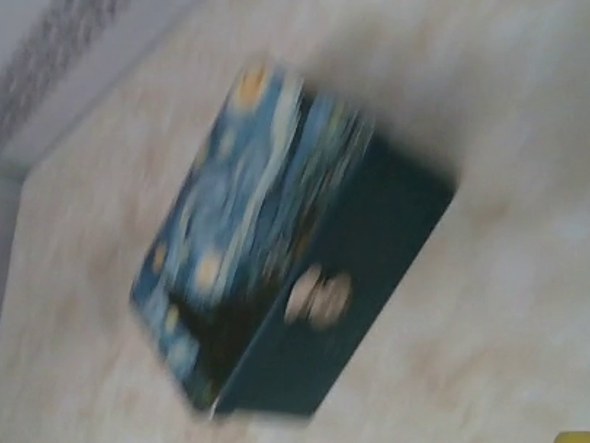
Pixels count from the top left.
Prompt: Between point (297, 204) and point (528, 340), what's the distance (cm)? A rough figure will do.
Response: 12 centimeters

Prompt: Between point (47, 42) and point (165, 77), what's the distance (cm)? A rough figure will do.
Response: 20 centimeters

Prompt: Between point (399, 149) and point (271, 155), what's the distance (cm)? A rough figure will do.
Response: 7 centimeters

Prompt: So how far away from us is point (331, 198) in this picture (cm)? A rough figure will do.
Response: 26 centimeters

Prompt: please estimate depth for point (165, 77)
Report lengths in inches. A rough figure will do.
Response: 24 inches

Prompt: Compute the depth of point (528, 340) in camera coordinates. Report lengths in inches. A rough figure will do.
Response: 10 inches

